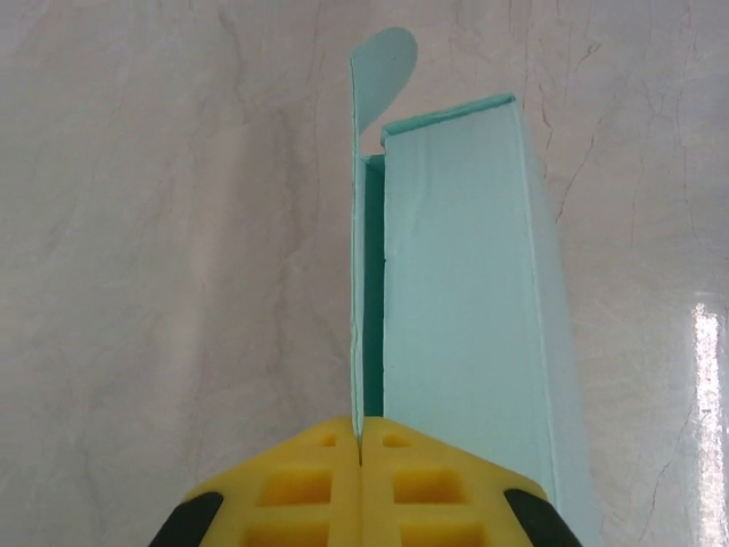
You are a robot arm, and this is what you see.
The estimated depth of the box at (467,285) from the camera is 0.112 metres.
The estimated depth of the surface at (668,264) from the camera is 0.206 metres.
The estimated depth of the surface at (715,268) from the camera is 0.202 metres.
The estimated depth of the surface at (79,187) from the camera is 0.277 metres.
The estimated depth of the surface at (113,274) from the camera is 0.255 metres.
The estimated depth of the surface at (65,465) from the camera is 0.227 metres.
